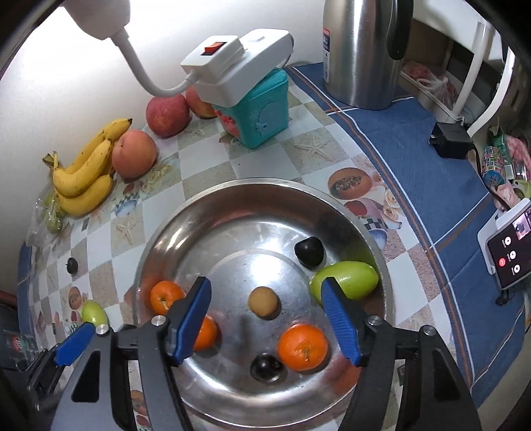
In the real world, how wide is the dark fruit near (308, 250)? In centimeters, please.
approximately 2.4 centimeters
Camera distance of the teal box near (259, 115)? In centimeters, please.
approximately 19.3 centimeters
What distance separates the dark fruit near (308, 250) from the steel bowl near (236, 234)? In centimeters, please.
approximately 7.3 centimeters
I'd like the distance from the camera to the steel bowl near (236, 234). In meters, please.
approximately 0.199 meters
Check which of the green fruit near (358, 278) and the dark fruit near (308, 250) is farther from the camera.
the dark fruit
